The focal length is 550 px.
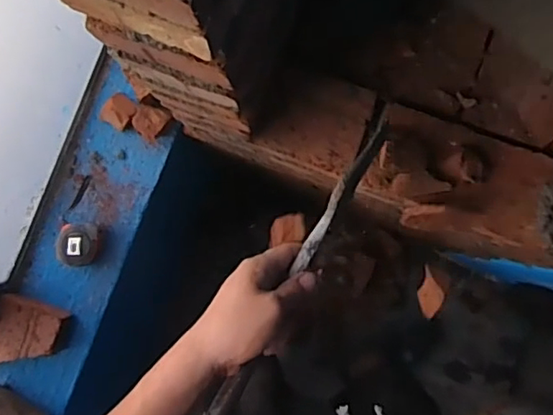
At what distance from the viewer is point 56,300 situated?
838mm

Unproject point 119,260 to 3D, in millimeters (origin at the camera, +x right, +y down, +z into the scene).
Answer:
(-244, 82, 845)

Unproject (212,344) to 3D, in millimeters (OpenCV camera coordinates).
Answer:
(-53, 110, 451)

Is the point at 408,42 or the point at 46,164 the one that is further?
the point at 46,164

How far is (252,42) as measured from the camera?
611mm

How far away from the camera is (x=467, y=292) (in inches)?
54.24

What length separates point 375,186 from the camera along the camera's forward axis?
644 millimetres

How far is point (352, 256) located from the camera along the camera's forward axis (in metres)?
1.431

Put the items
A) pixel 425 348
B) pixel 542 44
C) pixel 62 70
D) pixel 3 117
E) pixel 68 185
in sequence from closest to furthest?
pixel 542 44
pixel 3 117
pixel 62 70
pixel 68 185
pixel 425 348

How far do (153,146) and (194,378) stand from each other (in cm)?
47.3

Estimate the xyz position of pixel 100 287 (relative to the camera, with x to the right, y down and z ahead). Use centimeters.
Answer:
(-26.8, 12.2, 83.1)

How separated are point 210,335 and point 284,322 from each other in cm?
91.6

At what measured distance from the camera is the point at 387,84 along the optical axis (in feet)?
2.222

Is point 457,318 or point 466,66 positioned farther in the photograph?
point 457,318

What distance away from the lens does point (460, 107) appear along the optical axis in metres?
0.664

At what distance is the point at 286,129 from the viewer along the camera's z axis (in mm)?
644

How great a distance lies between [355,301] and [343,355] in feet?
0.436

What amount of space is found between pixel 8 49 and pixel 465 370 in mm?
1287

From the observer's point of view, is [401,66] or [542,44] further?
[401,66]

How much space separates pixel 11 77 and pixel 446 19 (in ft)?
1.721

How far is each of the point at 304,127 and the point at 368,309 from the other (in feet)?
2.891

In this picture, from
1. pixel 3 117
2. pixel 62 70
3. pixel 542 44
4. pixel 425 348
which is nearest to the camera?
pixel 542 44

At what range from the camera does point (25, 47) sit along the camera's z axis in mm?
636
